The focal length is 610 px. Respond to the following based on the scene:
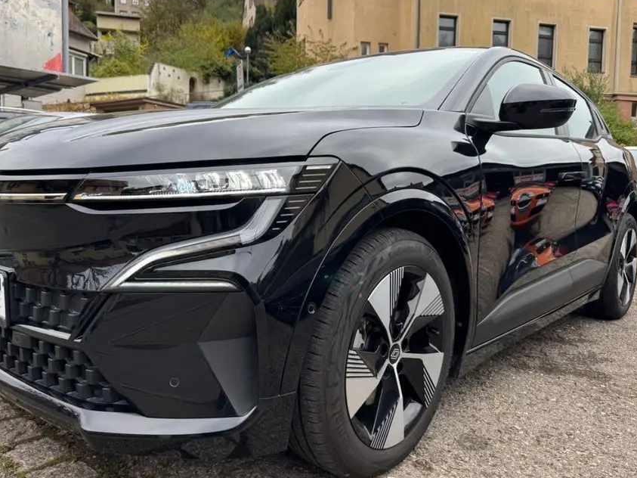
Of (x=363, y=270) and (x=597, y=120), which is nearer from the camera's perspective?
(x=363, y=270)

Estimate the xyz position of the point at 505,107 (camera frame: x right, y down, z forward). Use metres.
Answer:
(0.72, -0.50, 2.37)

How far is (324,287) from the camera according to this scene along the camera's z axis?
5.37ft

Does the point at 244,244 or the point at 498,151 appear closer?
the point at 244,244

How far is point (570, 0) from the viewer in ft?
97.0

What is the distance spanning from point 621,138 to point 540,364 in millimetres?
21437

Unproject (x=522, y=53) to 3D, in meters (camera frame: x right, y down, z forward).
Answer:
(1.04, -0.95, 3.16)

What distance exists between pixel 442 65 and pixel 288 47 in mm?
28789

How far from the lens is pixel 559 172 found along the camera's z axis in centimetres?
283

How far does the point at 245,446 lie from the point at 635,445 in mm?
1508

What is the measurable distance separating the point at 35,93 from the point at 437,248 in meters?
16.9

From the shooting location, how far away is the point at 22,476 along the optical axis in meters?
1.91

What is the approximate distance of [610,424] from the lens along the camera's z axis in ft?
7.93

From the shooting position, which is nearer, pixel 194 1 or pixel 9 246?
pixel 9 246

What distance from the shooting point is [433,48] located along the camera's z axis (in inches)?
118

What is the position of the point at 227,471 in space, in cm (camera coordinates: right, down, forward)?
(-29, 74, 196)

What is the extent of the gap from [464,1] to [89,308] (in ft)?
97.0

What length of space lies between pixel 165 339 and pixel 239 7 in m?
63.4

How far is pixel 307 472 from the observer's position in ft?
6.44

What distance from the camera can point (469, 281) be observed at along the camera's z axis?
7.18 ft

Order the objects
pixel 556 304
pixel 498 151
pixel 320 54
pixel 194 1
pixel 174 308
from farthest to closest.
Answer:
pixel 194 1 > pixel 320 54 > pixel 556 304 > pixel 498 151 > pixel 174 308

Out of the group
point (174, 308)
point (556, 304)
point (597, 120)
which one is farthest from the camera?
point (597, 120)

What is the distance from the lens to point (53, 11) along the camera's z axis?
1348 cm
